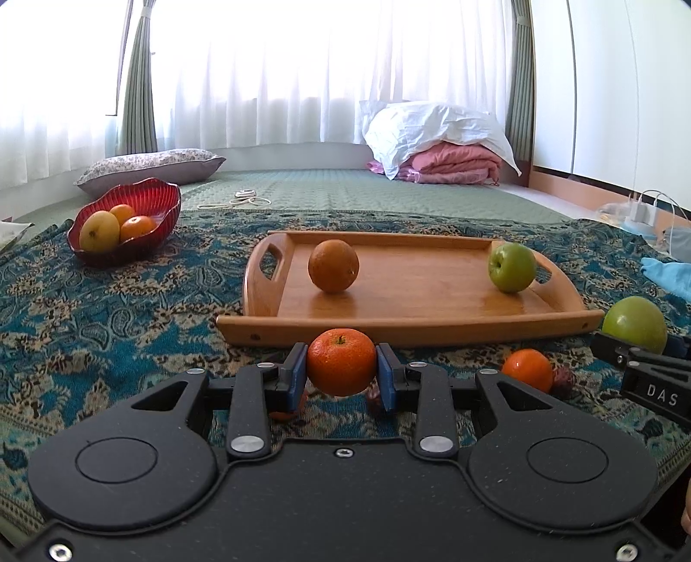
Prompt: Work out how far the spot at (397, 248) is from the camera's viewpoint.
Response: Approximately 469 mm.

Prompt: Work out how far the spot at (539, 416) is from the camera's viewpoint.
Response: Approximately 63 mm.

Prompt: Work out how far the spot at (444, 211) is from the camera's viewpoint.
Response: Approximately 820 mm.

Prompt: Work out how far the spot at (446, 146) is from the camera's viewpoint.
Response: Approximately 1355 mm.

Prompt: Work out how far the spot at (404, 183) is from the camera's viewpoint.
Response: Approximately 1342 mm.

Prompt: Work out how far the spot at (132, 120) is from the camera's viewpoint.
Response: Approximately 1287 mm.

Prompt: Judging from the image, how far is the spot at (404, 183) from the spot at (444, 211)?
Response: Close to 566 mm.

